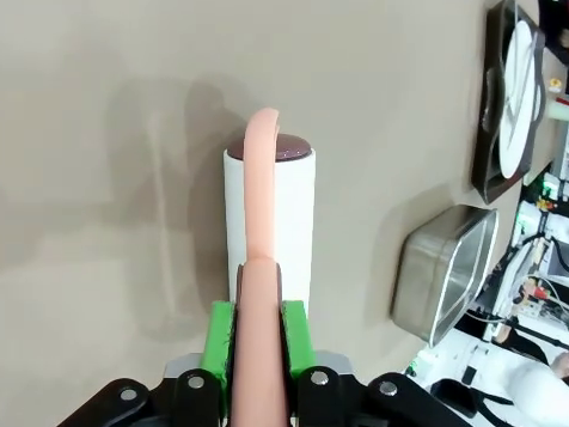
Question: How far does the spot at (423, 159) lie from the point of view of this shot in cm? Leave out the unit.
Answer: 41.4

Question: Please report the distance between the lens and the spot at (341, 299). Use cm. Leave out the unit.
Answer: 35.8

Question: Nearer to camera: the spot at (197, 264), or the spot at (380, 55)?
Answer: spot at (197, 264)

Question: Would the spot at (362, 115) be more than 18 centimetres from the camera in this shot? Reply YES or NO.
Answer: YES.

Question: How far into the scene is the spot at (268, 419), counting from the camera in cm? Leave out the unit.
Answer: 10.1

